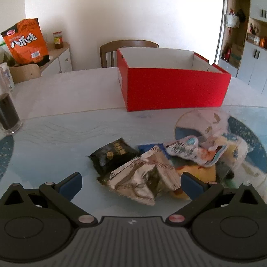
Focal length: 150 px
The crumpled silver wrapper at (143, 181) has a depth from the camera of 18 cm.
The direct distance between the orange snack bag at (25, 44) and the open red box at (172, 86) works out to 65 cm.
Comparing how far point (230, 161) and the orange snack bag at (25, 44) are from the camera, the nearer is point (230, 161).
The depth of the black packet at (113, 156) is 23 cm.
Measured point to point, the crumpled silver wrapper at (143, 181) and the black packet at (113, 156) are 7 cm apart.
